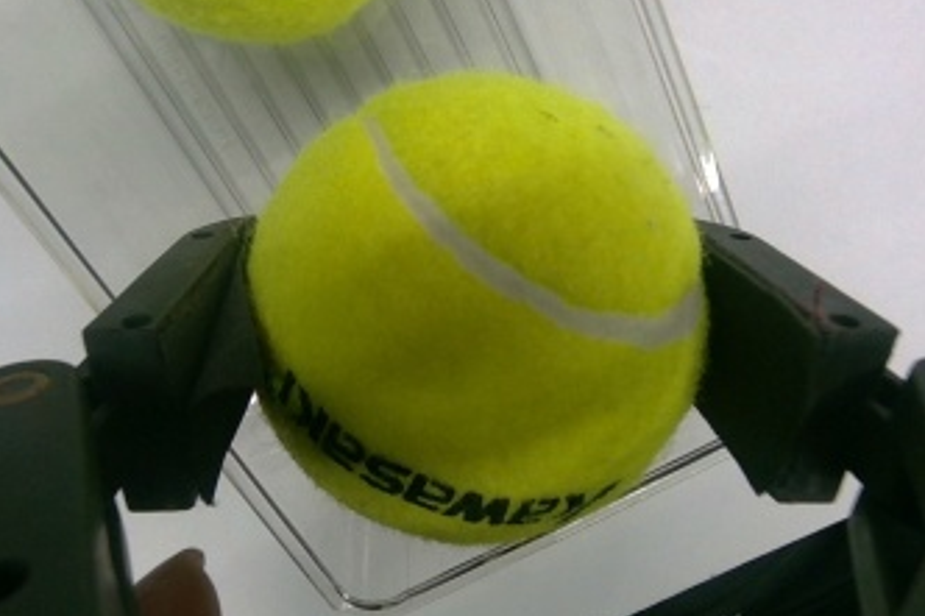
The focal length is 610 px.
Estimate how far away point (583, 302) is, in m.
0.07
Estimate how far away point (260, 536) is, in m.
0.20
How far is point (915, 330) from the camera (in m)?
0.20
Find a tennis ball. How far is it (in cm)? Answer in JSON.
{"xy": [472, 266], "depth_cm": 7.5}
